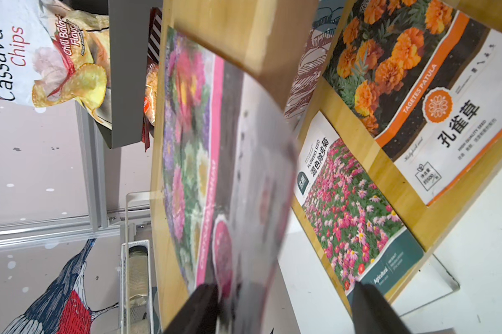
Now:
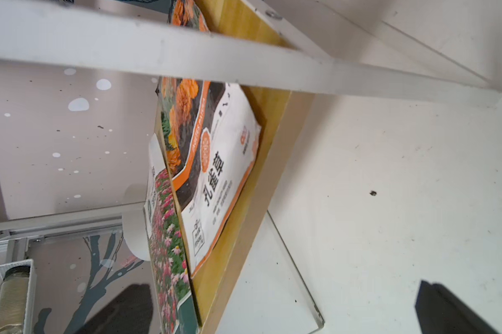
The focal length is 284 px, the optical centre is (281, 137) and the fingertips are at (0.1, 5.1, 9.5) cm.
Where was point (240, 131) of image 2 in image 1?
out of view
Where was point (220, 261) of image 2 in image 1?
[463, 189]
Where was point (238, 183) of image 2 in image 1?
out of view
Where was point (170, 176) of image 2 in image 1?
[352, 141]
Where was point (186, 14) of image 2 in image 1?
[394, 5]
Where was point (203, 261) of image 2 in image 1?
[443, 192]
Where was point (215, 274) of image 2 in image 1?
[453, 202]
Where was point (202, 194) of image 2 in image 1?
[434, 140]
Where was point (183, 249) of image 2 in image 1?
[384, 196]
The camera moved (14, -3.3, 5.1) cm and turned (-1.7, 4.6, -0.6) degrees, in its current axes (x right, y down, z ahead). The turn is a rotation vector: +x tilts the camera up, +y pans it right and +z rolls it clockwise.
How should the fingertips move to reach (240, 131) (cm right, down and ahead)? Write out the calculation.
Match in image 1: out of view, so can't triangulate
Depth by eye ≈ 12.5 cm
Right of the camera = (x − centre x) × depth ÷ focal length = (240 − 281) × 12.5 ÷ 284 = -1.8 cm
Down from the camera = (y − centre y) × depth ÷ focal length = (131 − 137) × 12.5 ÷ 284 = -0.3 cm
From the fingertips = (right, down, depth) − fingertips = (-1.8, -0.3, 12.5) − (0.1, 5.1, 9.5) = (-1.9, -5.4, 3.0) cm
If I closed now, would that point be between the fingertips? no
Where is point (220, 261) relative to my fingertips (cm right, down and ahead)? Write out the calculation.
Match in image 1: (463, 189)
Lens distortion: small
Corrected for the turn = (463, 189) rotated by (1.7, -4.6, 0.6) degrees = (431, 180)
Disparity in x = 431 − 220 = 211 px
Pixels from centre = 431 − 281 = 150 px
Depth = (focal length × move right − pixels from centre × move ahead) ÷ disparity = (284 × 14 − 150 × 5.1) ÷ 211 = (3976 − 765) ÷ 211 = 3211 ÷ 211 = 15.2 cm
Right of the camera ≈ -3.3 cm
Down from the camera ≈ 6.3 cm
From the fingertips = (right, down, depth) − fingertips = (-3.3, 6.3, 15.2) − (0.1, 5.1, 9.5) = (-3.4, 1.2, 5.7) cm
If I closed now, would that point be between the fingertips? no
